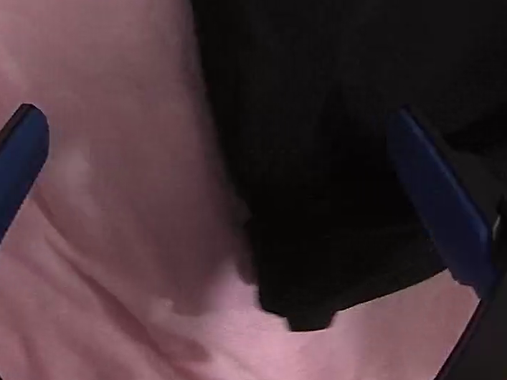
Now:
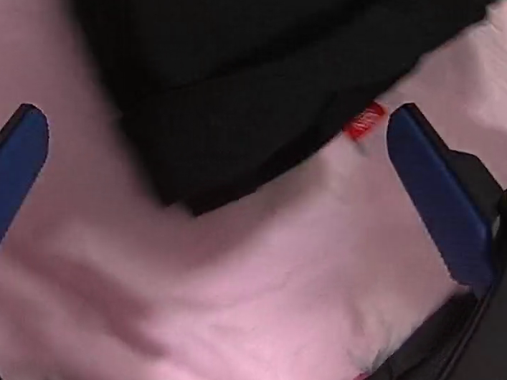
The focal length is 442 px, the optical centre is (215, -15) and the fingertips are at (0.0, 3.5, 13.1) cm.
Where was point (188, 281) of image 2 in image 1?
[279, 368]
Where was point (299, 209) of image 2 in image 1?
[392, 323]
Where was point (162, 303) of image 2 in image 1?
out of view
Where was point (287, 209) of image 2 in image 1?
[384, 319]
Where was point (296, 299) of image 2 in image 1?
out of view
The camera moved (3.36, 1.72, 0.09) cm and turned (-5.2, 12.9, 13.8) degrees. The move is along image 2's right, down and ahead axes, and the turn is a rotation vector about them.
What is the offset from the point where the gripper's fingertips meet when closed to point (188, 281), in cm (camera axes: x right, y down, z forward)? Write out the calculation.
Same point in image 1: (279, 368)
Lens distortion: too large to triangulate
Depth ≈ 12.1 cm
Right of the camera ≈ -0.9 cm
Down from the camera ≈ 9.7 cm
Offset = (right, down, depth) - fingertips = (-0.9, 9.7, 12.1) - (0.0, 3.5, 13.1) = (-0.9, 6.2, -1.0) cm
Between the fingers? no
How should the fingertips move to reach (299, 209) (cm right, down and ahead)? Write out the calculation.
Same point in image 1: (392, 323)
Lens distortion: too large to triangulate
Depth ≈ 14.6 cm
Right of the camera ≈ 3.1 cm
Down from the camera ≈ 8.3 cm
Offset = (right, down, depth) - fingertips = (3.1, 8.3, 14.6) - (0.0, 3.5, 13.1) = (3.1, 4.8, 1.5) cm
Between the fingers? no
